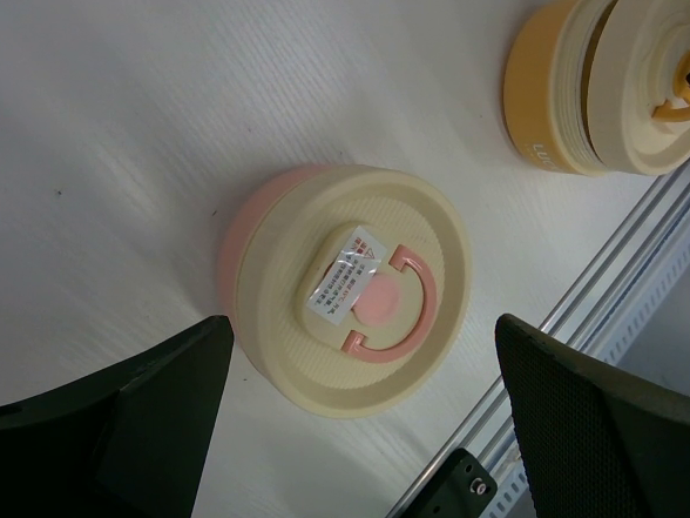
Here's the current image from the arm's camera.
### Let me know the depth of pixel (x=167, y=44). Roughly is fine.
About 20 cm.

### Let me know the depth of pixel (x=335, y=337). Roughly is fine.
About 20 cm.

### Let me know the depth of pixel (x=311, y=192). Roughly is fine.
About 18 cm.

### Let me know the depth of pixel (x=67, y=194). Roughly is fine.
About 19 cm.

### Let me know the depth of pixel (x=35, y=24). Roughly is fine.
About 18 cm.

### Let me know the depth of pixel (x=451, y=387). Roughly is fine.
About 34 cm.

